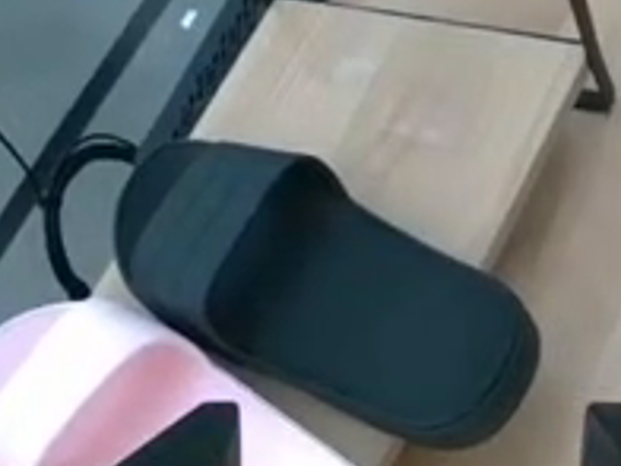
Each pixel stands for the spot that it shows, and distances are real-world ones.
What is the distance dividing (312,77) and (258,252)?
14.2cm

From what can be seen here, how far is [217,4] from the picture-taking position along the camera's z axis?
6.896 ft

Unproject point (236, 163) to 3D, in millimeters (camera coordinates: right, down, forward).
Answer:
(-33, -31, 465)

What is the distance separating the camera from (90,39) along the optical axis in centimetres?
219.8

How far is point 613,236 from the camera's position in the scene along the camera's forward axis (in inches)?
19.45

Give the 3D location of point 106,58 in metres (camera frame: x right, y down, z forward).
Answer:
(-0.421, -0.358, 2.148)

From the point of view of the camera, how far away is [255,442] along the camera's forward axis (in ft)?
1.380

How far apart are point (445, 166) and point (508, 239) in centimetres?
5.5

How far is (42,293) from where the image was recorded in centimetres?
187.0

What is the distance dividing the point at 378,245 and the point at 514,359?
0.082 meters

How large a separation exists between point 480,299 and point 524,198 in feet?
0.272

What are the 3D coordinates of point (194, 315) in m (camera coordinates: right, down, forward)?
(-0.049, 0.036, 0.442)

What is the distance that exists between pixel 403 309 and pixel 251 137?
6.82 inches

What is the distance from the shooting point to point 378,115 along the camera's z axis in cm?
52.5

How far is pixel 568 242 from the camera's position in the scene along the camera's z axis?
0.502m

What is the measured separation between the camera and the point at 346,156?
52.3cm

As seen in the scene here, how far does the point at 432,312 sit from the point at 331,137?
14.7 cm

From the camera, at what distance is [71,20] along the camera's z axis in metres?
2.262
